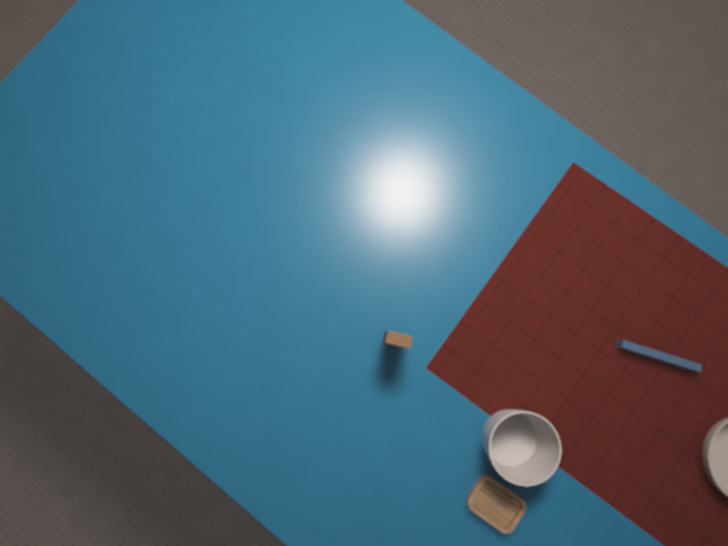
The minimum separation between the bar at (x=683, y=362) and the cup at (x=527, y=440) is 160 millimetres.
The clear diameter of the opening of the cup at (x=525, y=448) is 88 millimetres.
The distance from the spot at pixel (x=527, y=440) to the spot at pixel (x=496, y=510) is 103 millimetres.
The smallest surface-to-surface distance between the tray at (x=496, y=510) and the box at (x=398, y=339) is 207 millimetres.
